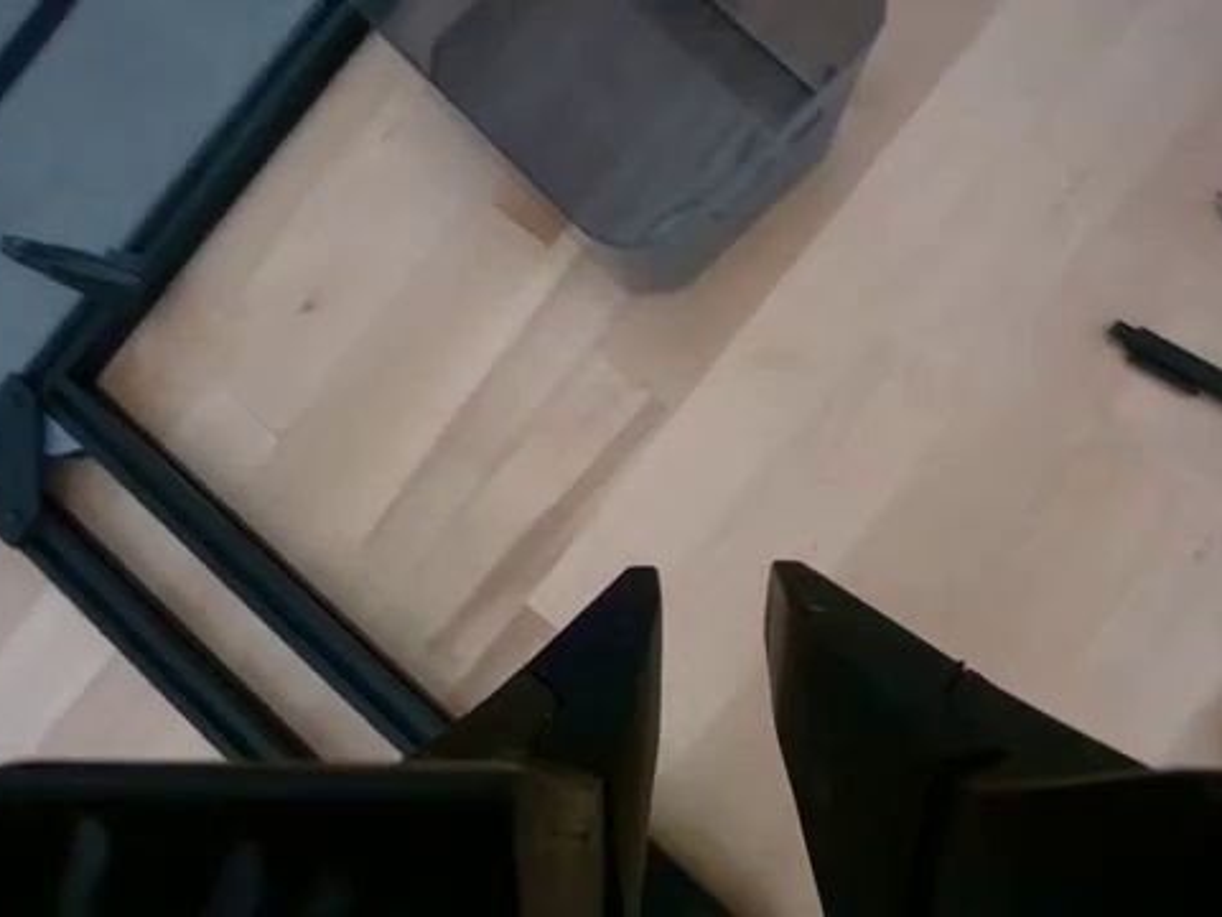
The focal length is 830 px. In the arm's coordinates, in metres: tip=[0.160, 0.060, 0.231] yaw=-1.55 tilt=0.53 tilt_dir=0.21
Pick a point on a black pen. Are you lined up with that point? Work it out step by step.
Black pen: pixel (1154, 352)
Where the gripper would land: (711, 611)
Error right in the image ≈ 0.178 m
Error up in the image ≈ 0.100 m
Image right, in the arm's axes = (cos(yaw), sin(yaw)) = (cos(-1.55), sin(-1.55)) = (0.021, -1.000)
Image up, in the arm's axes = (-sin(yaw), cos(yaw)) = (1.000, 0.021)
Move = error right × image right + error up × image up = 0.178 × (0.021, -1.000) + 0.100 × (1.000, 0.021) = (0.104, -0.176) m
New position = tip + move = (0.160, 0.060) + (0.104, -0.176) = (0.264, -0.116) m
Distance to move = √(0.104² + (-0.176)²) = 0.204 m
Lined up (within 0.02 m)? 0.204 ≥ 0.02, so no
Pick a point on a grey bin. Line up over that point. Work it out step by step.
Grey bin: pixel (655, 103)
Where the gripper would land: (711, 611)
Error right in the image ≈ -0.020 m
Error up in the image ≈ 0.229 m
Image right, in the arm's axes = (cos(yaw), sin(yaw)) = (cos(-1.55), sin(-1.55)) = (0.021, -1.000)
Image up, in the arm's axes = (-sin(yaw), cos(yaw)) = (1.000, 0.021)
Move = error right × image right + error up × image up = -0.020 × (0.021, -1.000) + 0.229 × (1.000, 0.021) = (0.229, 0.025) m
New position = tip + move = (0.160, 0.060) + (0.229, 0.025) = (0.389, 0.085) m
Distance to move = √(0.229² + 0.025²) = 0.230 m
Lined up before the move (within 0.02 m)? 0.230 ≥ 0.02, so no
